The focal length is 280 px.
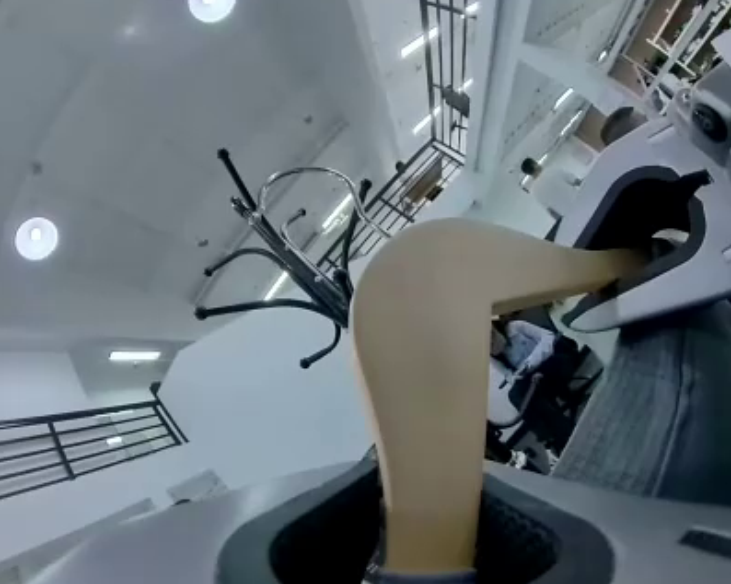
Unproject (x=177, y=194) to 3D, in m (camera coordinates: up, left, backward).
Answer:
(1.755, 3.316, -4.496)

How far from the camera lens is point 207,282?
20.535 ft

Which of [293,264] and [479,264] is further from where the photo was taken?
[293,264]

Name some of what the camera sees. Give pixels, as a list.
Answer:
- garment (685, 393)

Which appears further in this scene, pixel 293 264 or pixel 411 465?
pixel 293 264

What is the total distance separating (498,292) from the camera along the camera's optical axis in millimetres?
98

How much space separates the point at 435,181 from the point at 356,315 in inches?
241.02

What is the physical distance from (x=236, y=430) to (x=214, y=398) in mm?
538

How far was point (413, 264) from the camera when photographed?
99mm

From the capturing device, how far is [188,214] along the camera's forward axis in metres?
4.902

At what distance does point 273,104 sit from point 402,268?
592.8cm

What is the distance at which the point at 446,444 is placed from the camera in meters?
0.081

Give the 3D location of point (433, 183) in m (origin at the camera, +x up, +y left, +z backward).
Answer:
(2.299, -1.368, -5.568)

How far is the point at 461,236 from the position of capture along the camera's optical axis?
0.337ft

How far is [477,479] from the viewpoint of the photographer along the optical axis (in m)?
0.075

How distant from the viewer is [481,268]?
10.0cm

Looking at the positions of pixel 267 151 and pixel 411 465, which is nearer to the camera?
pixel 411 465

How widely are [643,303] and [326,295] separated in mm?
527
